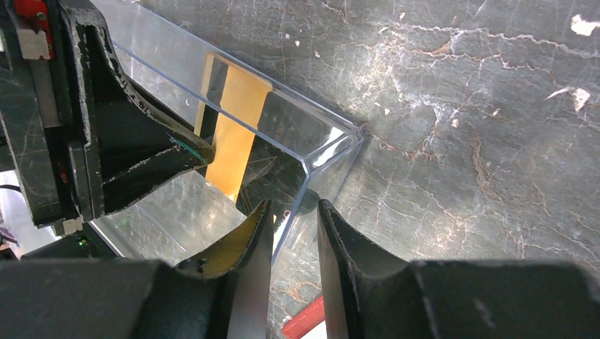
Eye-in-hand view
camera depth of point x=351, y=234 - 0.097 m
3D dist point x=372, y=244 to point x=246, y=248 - 0.037 m
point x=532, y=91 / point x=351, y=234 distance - 0.094 m
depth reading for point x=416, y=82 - 0.140 m
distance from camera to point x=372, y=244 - 0.090 m
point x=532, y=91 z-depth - 0.119 m
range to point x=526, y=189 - 0.131 m
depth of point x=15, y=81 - 0.098 m
